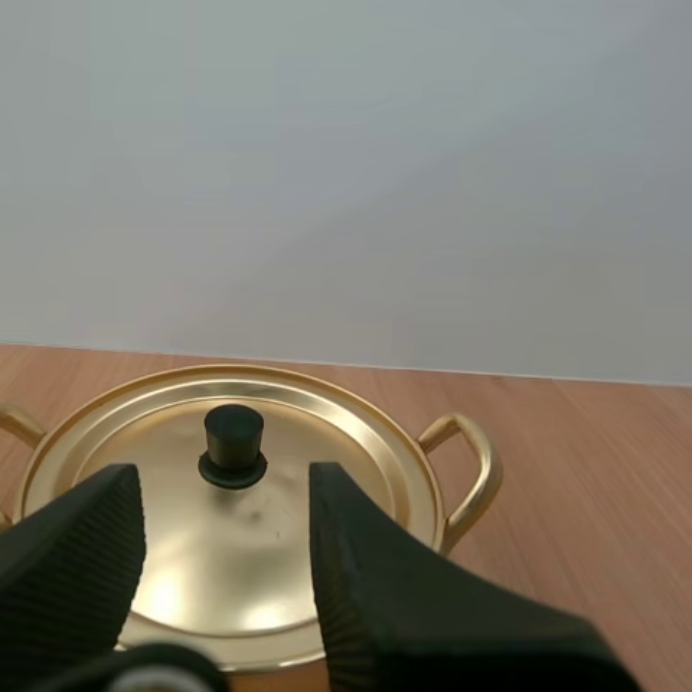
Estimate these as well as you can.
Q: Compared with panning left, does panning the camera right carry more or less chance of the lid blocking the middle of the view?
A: Less
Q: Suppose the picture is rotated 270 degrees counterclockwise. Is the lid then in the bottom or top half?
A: Top
